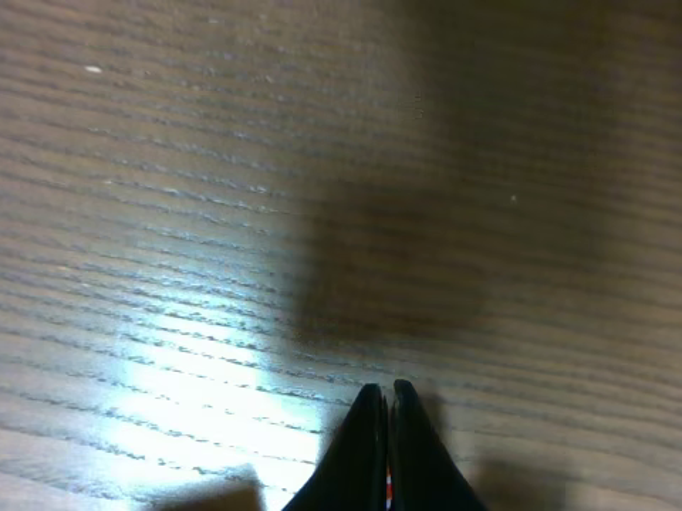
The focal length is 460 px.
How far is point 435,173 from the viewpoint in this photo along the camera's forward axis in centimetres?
11.5

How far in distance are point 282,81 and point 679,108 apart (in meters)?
0.103

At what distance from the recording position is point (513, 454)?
123 millimetres

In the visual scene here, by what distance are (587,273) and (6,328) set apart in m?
0.149

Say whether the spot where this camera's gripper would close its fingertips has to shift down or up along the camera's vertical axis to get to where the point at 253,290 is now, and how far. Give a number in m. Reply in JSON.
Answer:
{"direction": "up", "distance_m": 0.026}

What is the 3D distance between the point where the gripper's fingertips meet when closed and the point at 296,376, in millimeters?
33

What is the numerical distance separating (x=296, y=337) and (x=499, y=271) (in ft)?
0.181

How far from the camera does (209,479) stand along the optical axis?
0.408ft

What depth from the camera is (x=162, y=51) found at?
0.113m

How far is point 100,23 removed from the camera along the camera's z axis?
0.369 feet

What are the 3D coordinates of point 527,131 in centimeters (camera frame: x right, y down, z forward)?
(4.8, -3.2, 11.4)

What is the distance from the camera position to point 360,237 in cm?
11.7

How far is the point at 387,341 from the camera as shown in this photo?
0.393 ft

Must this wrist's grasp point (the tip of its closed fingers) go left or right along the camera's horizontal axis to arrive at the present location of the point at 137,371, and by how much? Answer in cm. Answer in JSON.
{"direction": "left", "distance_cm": 5.9}

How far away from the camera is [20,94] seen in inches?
4.50

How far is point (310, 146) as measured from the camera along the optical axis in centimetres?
11.5

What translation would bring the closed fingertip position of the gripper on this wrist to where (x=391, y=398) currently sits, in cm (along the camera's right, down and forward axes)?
(0.6, 0.3, 2.7)

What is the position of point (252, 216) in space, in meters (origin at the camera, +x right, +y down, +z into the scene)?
(-0.022, -0.010, 0.117)

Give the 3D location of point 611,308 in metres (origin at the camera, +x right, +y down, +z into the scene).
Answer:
(0.073, 0.014, 0.118)

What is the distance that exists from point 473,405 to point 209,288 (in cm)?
7.6

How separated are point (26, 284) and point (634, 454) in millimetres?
167

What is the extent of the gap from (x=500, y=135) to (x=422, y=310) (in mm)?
49
